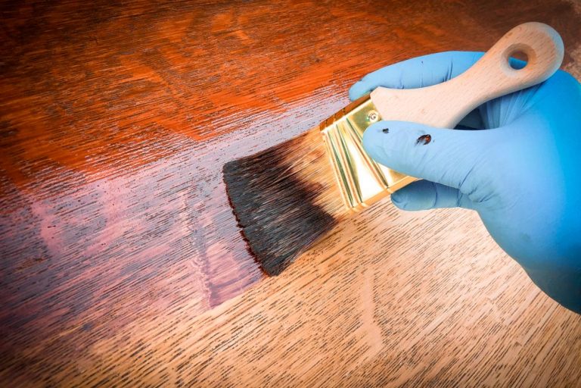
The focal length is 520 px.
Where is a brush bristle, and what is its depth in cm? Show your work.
Position in the image: (284, 199)
Edge pixels: (265, 272), (300, 136)
Apparent span = sqrt((300 - 265)^2 + (272 - 136)^2) = 140 px
True span: about 7.4 cm
Depth = focal length * true span / apparent span = 520 * 7.4 / 140 = 27.5 cm
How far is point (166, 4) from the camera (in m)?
0.32
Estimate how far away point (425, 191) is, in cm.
30.8
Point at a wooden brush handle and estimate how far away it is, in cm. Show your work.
Position in the image: (476, 79)
Edge pixels: (384, 119), (561, 43)
Apparent span = sqrt((561 - 384)^2 + (119 - 43)^2) = 193 px
True span: about 9.3 cm
Depth = focal length * true span / apparent span = 520 * 9.3 / 193 = 25.1 cm
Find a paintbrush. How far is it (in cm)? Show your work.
Position in the image: (341, 162)
Edge pixels: (241, 226), (556, 32)
Apparent span = sqrt((556 - 241)^2 + (226 - 32)^2) = 370 px
True span: about 19.2 cm
Depth = focal length * true span / apparent span = 520 * 19.2 / 370 = 27.0 cm
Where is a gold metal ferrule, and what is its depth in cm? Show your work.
Position in the image: (355, 158)
Edge pixels: (343, 108), (373, 202)
Apparent span = sqrt((373 - 343)^2 + (202 - 108)^2) = 99 px
True span: about 5.2 cm
Depth = focal length * true span / apparent span = 520 * 5.2 / 99 = 27.3 cm
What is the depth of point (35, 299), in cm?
23.3
